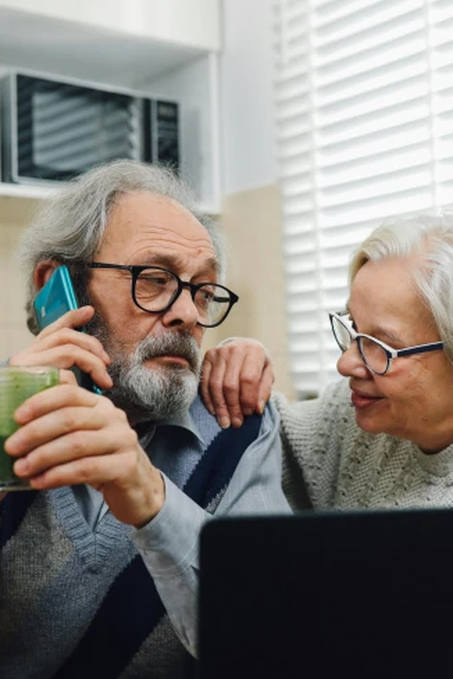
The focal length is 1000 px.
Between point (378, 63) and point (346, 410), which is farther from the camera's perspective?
point (378, 63)

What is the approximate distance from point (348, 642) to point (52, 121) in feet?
7.39

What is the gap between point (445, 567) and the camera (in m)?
0.69

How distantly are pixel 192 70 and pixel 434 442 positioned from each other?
2.02m

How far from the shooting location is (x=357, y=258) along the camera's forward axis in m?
1.52

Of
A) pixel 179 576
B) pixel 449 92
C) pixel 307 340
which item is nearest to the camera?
pixel 179 576

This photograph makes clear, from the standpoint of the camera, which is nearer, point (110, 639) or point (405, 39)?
point (110, 639)

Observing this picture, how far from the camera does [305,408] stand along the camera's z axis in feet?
5.58

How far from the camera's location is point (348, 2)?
8.39 ft

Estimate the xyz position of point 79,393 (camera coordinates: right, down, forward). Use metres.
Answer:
(-0.14, 0.05, 0.97)

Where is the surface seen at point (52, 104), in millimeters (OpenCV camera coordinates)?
(-472, -636, 2713)

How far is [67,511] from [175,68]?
2.25 m

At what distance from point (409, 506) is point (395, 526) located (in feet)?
2.53

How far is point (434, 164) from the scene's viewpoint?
2279mm

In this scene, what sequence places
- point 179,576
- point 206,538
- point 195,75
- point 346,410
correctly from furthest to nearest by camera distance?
point 195,75 > point 346,410 > point 179,576 > point 206,538

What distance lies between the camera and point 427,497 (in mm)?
1423

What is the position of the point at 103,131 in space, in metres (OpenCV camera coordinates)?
(-0.35, -0.59, 2.82)

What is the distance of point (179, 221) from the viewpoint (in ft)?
4.89

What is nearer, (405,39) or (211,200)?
(405,39)

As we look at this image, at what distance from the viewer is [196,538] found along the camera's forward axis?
1.07 meters

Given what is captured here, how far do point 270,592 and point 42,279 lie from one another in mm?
957

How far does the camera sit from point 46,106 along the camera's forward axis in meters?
2.70

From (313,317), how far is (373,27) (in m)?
0.75
